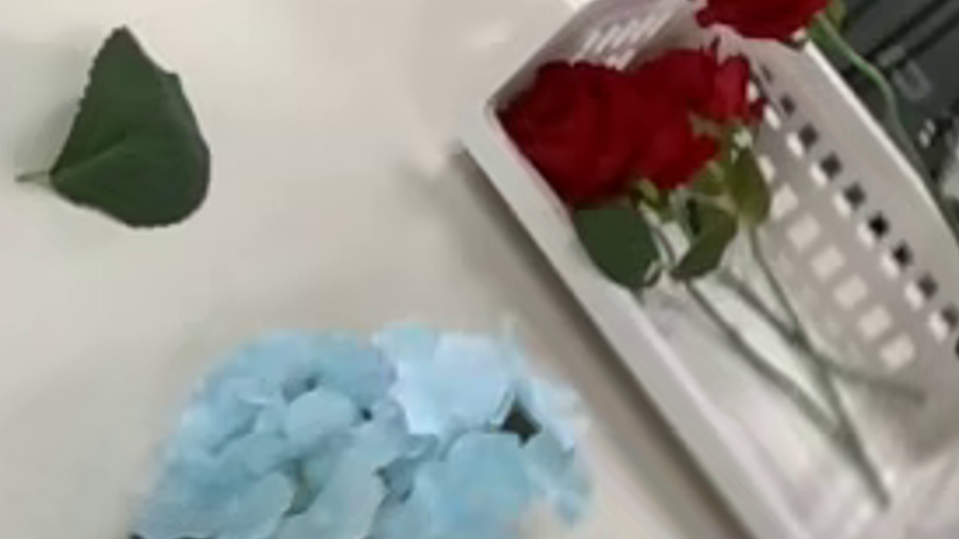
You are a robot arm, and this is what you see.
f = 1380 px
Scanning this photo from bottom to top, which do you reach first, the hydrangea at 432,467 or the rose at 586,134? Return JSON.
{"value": "the hydrangea"}
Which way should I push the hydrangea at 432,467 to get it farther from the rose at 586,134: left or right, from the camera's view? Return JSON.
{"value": "left"}
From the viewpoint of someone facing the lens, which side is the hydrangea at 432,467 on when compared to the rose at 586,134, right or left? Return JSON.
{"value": "right"}
